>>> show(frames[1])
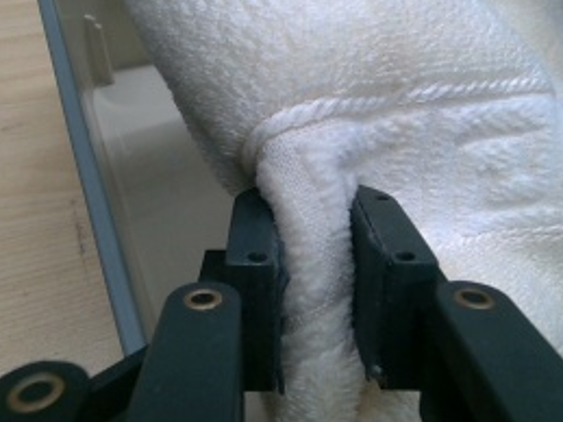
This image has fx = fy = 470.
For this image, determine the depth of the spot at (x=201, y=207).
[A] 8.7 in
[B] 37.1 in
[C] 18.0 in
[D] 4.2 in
A
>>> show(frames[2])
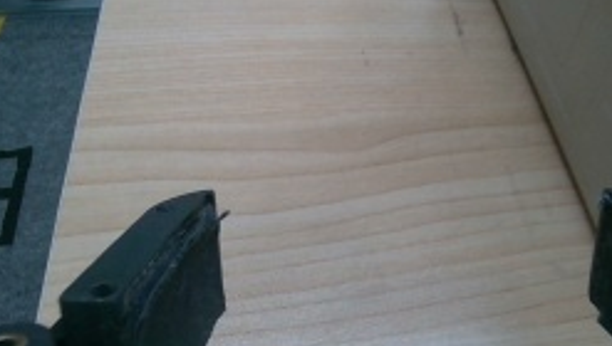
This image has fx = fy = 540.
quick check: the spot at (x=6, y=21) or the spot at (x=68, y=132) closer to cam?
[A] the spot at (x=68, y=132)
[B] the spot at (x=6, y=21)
A
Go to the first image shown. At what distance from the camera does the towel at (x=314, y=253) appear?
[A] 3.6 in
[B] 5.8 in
A
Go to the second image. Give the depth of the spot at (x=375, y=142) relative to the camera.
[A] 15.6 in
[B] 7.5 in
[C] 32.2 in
B
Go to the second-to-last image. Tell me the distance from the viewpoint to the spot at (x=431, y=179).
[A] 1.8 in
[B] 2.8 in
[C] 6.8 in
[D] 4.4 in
D
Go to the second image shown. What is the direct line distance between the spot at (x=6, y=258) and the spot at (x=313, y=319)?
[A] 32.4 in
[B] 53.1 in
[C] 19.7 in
A
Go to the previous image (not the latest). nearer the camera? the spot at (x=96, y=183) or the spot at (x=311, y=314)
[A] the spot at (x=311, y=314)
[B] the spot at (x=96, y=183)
A
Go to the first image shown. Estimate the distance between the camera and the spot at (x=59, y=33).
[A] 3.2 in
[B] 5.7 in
B
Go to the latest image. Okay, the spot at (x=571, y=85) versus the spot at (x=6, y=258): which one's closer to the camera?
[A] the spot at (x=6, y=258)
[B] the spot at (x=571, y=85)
B
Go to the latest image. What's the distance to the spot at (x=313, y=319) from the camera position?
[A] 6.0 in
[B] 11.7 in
A
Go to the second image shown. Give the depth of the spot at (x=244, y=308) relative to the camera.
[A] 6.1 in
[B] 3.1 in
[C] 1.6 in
A
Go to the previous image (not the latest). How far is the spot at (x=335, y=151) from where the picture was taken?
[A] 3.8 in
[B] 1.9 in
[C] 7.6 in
A
